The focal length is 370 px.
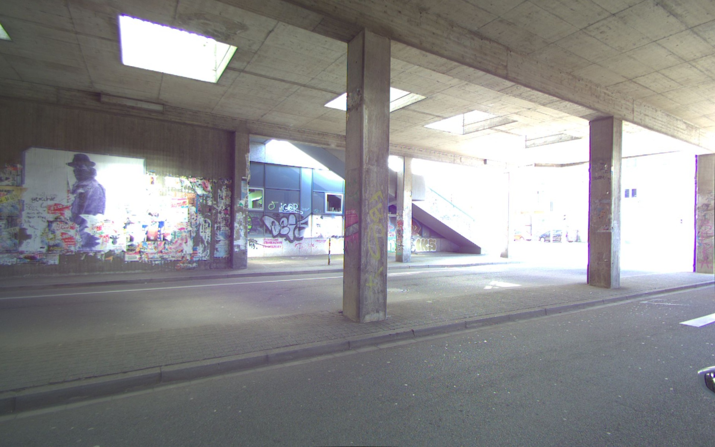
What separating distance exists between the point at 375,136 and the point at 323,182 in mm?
12797

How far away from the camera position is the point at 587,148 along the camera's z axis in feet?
30.7

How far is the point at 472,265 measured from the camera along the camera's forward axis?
47.5ft

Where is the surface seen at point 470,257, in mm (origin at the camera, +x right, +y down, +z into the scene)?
(5318, 1439, 17607)

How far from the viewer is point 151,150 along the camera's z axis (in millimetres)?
11128

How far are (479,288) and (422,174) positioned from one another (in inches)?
513

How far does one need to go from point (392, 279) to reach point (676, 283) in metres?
7.46

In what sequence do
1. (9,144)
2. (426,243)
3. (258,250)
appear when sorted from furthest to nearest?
1. (426,243)
2. (258,250)
3. (9,144)

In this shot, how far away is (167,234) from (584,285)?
11.7 metres

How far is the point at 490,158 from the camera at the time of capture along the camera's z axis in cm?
1882

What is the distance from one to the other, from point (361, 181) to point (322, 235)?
42.4ft

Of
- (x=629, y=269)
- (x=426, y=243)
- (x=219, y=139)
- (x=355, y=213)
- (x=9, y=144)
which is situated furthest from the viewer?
(x=426, y=243)

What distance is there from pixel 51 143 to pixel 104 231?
256cm

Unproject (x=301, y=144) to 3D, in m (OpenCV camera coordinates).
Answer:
(-2.47, -3.27, 15.30)

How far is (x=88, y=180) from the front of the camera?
10319 mm

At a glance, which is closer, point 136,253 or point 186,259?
point 136,253

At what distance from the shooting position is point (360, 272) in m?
5.23

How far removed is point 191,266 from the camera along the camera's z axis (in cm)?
1175

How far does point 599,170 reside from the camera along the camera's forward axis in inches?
357

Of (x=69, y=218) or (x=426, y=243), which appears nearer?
(x=69, y=218)

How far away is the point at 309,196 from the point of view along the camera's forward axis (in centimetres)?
1761

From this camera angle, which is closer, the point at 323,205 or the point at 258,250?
the point at 258,250

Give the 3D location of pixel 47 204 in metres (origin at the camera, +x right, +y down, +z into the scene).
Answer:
(-8.43, -0.57, 9.87)
